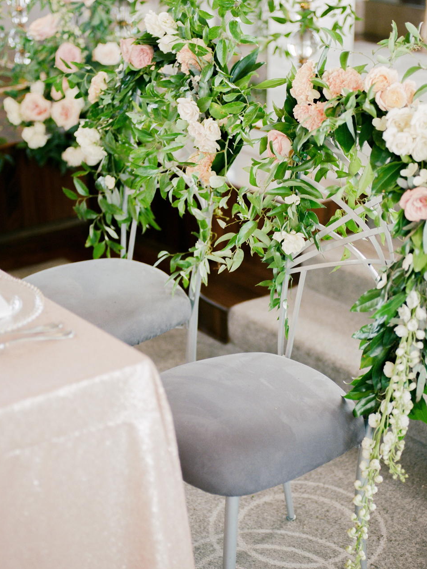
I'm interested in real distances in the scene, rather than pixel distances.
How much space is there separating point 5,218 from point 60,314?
2.08m

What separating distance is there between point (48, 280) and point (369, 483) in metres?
0.95

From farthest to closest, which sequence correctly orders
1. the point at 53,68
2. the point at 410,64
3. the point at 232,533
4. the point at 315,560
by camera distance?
the point at 410,64 > the point at 53,68 > the point at 315,560 > the point at 232,533

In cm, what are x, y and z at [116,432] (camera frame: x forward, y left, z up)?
(96, 12, -19)

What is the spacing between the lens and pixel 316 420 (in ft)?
4.17

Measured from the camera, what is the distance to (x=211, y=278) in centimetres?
268

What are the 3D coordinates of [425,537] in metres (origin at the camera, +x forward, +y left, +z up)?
(1.65, -0.47, -0.56)

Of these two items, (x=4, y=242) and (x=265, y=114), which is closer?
(x=265, y=114)

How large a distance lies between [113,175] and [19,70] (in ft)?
4.29

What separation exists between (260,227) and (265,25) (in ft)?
2.44

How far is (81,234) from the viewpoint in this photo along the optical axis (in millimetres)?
3260

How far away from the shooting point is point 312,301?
248cm

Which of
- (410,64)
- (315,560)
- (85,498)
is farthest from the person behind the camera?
(410,64)

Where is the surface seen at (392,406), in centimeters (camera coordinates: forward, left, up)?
(118, -28, -19)

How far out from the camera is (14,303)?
1078 millimetres

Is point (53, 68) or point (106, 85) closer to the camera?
point (106, 85)

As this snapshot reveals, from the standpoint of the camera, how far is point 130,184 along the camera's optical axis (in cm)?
175

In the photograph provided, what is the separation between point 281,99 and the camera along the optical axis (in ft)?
11.7

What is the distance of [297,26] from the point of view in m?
3.32

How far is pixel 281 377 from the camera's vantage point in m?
1.38

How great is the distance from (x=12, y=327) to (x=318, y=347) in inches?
52.0

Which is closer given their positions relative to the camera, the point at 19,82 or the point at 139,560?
the point at 139,560

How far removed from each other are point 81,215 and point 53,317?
2.89ft
